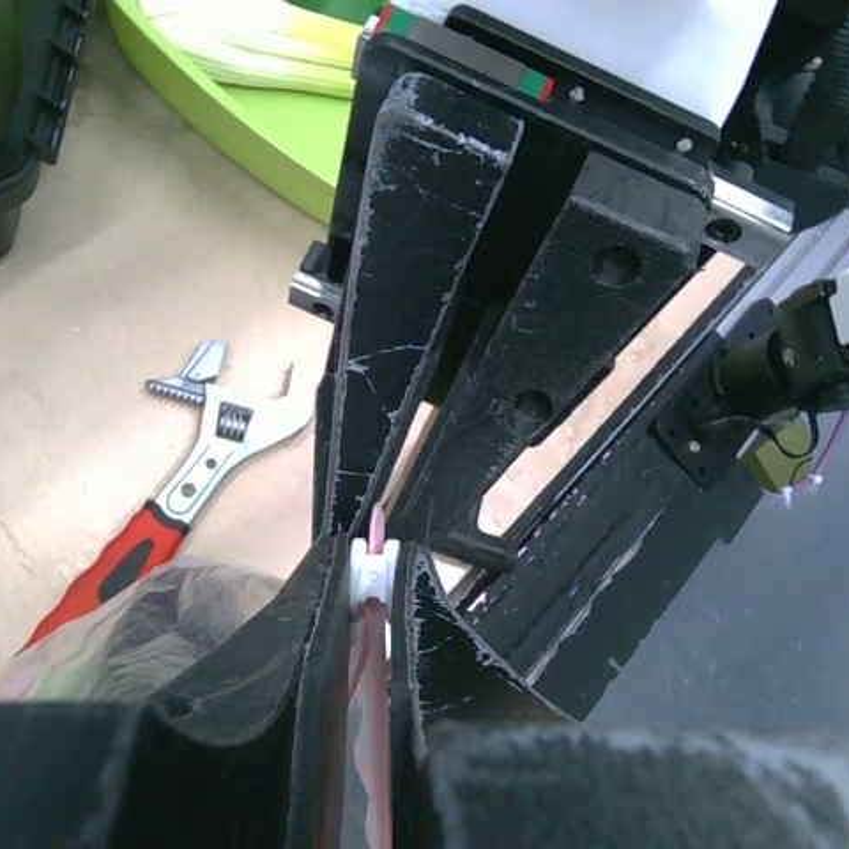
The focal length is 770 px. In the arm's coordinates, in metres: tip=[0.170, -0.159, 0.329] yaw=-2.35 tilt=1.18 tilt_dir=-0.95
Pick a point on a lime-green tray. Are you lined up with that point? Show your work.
Lime-green tray: at (225, 110)
Going straight down, the gripper lands at: (181, 629)
Error right in the picture ≈ -0.012 m (measured parallel to the ground, though from here the point appears right of the landing spot)
Error up in the picture ≈ 0.286 m
Picture right, in the arm's axes = (cos(yaw), sin(yaw)) = (cos(-2.35), sin(-2.35)) = (-0.703, -0.711)
Picture up, in the arm's axes = (-sin(yaw), cos(yaw)) = (0.711, -0.703)
Move = error right × picture right + error up × picture up = -0.012 × (-0.703, -0.711) + 0.286 × (0.711, -0.703) = (0.212, -0.193) m
Target = tip + move = (0.170, -0.159) + (0.212, -0.193) = (0.382, -0.352) m
Distance to move = √(0.212² + (-0.193)²) = 0.287 m
Lined up (within 0.02 m)? 0.287 ≥ 0.02, so no
